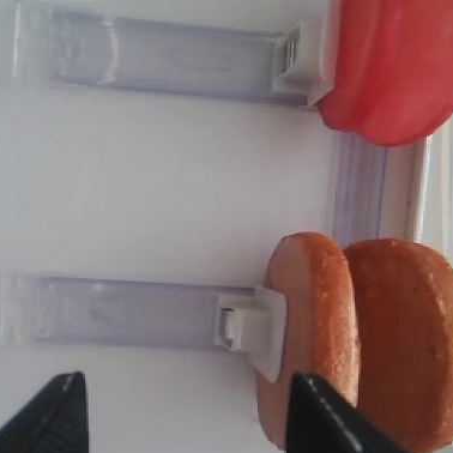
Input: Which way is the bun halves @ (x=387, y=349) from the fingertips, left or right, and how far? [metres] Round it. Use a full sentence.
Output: The left-right offset of the bun halves @ (x=387, y=349) with respect to the end effector is 0.08 m right.
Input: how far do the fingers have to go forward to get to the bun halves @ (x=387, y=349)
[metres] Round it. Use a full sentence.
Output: Only counting the approach direction, the bun halves @ (x=387, y=349) is forward of the fingertip plane by 0.11 m.
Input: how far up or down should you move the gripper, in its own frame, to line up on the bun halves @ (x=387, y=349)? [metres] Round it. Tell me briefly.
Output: You'd move 0.05 m down.
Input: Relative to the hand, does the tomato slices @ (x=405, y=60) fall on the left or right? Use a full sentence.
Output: Horizontally, the tomato slices @ (x=405, y=60) is offset from the gripper to the right.
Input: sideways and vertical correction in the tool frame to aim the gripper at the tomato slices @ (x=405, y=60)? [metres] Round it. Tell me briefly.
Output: Move the gripper 0.09 m right and 0.06 m up.
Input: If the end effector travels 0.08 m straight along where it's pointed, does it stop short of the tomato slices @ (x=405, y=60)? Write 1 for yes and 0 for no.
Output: 1
